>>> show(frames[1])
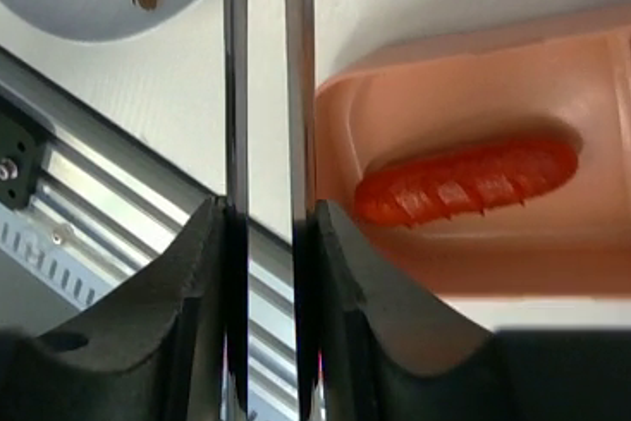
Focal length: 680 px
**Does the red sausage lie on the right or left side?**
right

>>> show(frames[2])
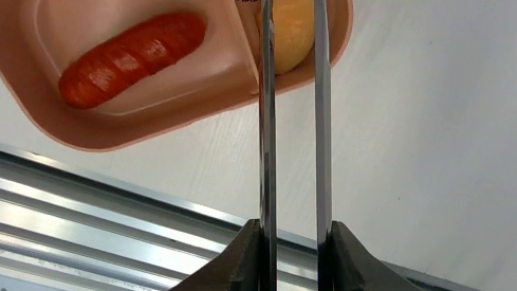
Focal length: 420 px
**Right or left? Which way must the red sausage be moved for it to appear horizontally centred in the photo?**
right

